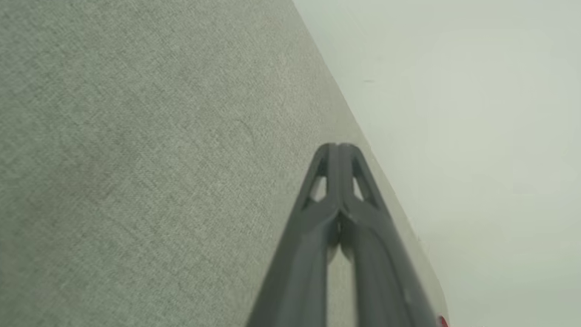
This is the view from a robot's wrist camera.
Of the spot at pixel (x=554, y=21) and the spot at pixel (x=115, y=57), the one with the larger depth is the spot at pixel (x=554, y=21).
Measured from the camera, the spot at pixel (x=23, y=216) is 0.13m away.
From the spot at pixel (x=443, y=26) to the spot at pixel (x=179, y=167) it is 0.54m.
Measured in 3D, the distance from the spot at pixel (x=554, y=21) to the spot at pixel (x=23, y=216) is 0.70m.
In this photo, of the spot at pixel (x=443, y=26) and the spot at pixel (x=179, y=167), the one closer to the camera is the spot at pixel (x=179, y=167).
A string stretched from the spot at pixel (x=21, y=129) to the spot at pixel (x=115, y=57) would measure 0.05m.
Along the camera's viewing axis, the spot at pixel (x=21, y=129) is 0.13m out.
The camera is separated from the spot at pixel (x=126, y=62) by 0.18m.
